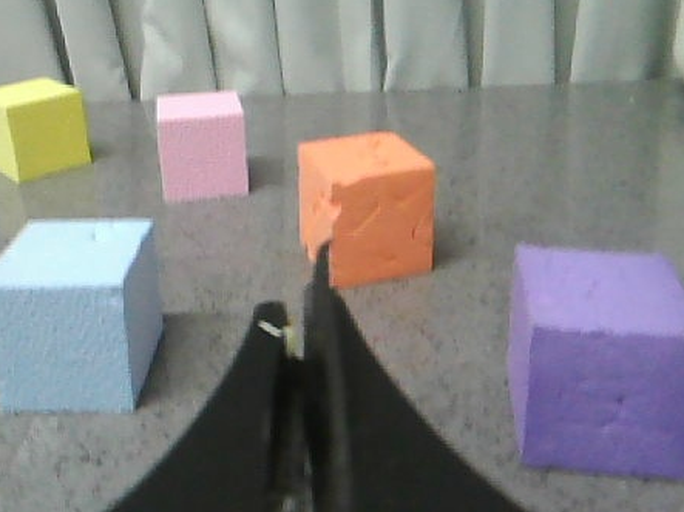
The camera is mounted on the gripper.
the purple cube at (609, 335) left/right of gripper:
right
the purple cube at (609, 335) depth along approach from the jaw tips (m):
0.124
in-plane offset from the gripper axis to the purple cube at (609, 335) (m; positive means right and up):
(0.105, -0.080)
